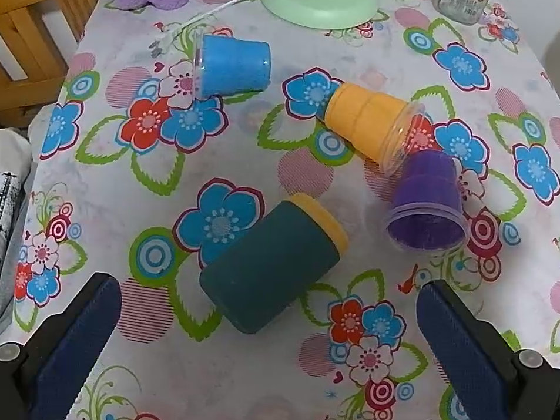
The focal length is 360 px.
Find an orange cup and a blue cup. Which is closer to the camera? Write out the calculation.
Orange cup: pixel (369, 120), depth ≈ 31.6 cm
Blue cup: pixel (228, 64), depth ≈ 35.6 cm
Compare the depths: 31.6 < 35.6
Closer: orange cup
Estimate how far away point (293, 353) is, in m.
0.275
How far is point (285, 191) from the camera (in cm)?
34.5
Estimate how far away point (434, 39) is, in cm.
45.5
